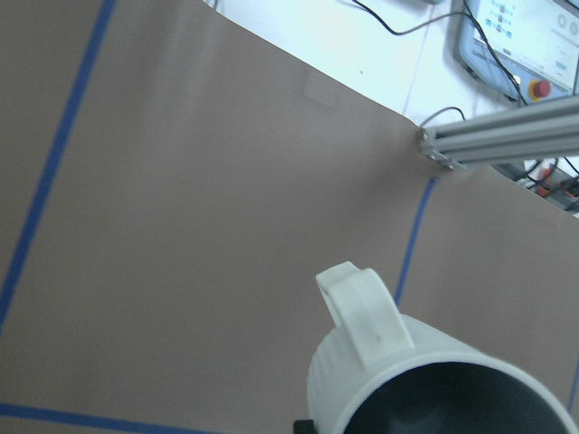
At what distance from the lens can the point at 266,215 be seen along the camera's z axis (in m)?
0.45

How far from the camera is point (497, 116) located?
429mm

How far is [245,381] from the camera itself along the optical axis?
442 millimetres

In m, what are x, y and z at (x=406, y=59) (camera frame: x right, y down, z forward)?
(0.178, -0.245, 0.642)

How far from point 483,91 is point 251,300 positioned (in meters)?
0.54

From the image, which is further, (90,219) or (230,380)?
(230,380)

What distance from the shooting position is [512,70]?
701mm

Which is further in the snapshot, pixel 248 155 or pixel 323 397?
pixel 248 155

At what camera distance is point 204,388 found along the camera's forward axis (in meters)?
0.42

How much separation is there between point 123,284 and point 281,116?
23.2 cm

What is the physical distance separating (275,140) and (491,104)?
18.17 inches

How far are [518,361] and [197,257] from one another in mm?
505

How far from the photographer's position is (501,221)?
59.6 centimetres

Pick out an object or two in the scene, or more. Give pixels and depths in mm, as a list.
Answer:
- aluminium post (507, 136): 413 mm

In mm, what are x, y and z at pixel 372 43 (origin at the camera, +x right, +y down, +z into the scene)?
(120, -257, 615)

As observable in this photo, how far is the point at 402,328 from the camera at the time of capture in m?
0.15

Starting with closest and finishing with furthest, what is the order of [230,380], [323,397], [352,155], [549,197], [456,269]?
[323,397], [230,380], [352,155], [456,269], [549,197]

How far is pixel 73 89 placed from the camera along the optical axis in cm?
36.8
